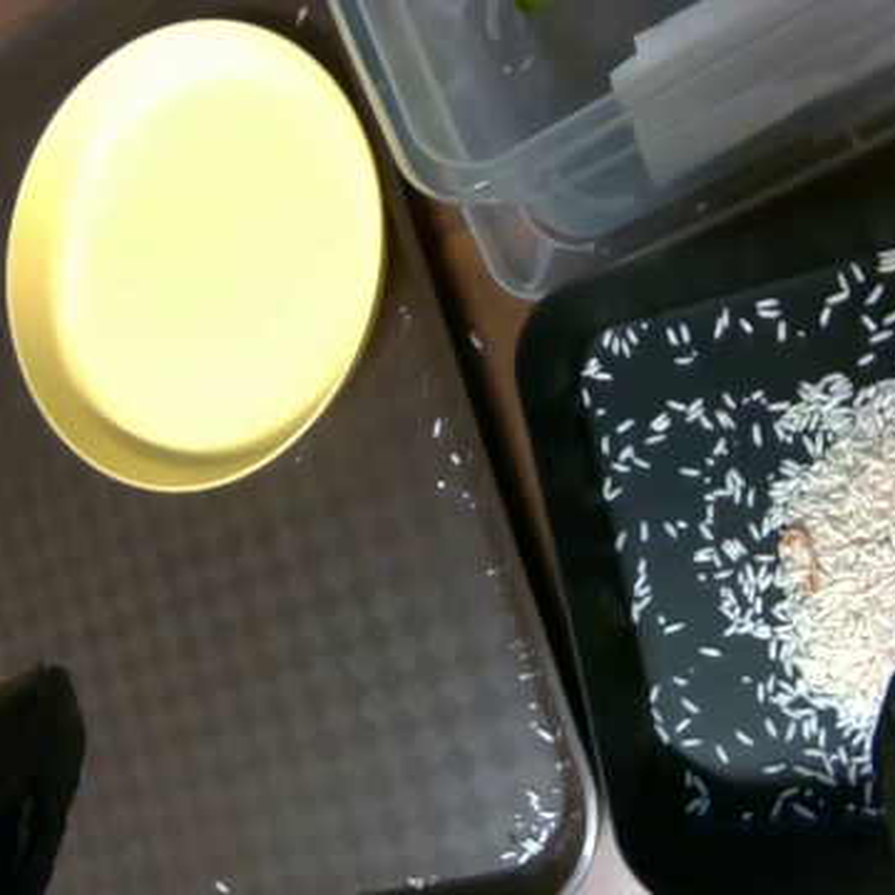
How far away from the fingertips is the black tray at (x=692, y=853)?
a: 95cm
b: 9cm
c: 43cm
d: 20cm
d

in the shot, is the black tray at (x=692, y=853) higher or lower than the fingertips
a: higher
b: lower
b

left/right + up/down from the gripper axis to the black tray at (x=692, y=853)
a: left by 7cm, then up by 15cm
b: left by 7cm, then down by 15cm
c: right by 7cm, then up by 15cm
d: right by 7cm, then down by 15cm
d

